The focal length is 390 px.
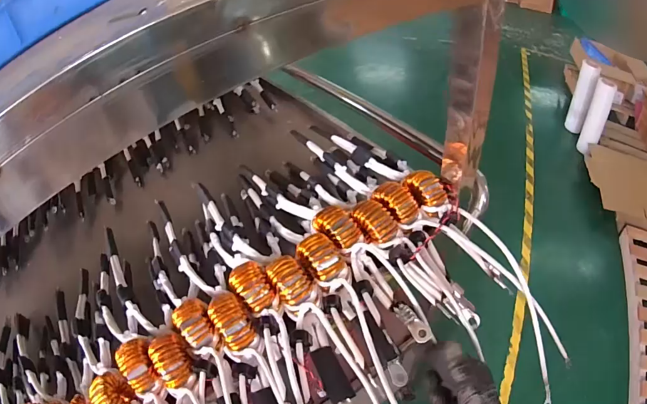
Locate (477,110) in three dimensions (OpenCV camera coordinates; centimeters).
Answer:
(17.7, -11.0, 41.5)

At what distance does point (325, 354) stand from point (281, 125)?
1.802 ft

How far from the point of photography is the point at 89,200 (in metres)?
0.73

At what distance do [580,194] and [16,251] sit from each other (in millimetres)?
2298

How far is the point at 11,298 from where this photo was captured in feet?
1.95

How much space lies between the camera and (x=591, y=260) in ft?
4.80

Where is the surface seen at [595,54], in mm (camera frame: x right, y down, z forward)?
(2054, -1201, 2238)

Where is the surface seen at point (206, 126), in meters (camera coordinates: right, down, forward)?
(-0.258, -0.175, 0.825)

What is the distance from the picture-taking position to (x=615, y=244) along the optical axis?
60.51 inches

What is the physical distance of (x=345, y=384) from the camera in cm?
39.7

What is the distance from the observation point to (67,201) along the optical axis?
28.23 inches

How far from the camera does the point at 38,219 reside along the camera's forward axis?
63.9 cm

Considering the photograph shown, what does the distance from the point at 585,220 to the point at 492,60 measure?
1.66m

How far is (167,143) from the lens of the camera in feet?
2.61

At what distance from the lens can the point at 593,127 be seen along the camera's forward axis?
1.87 m
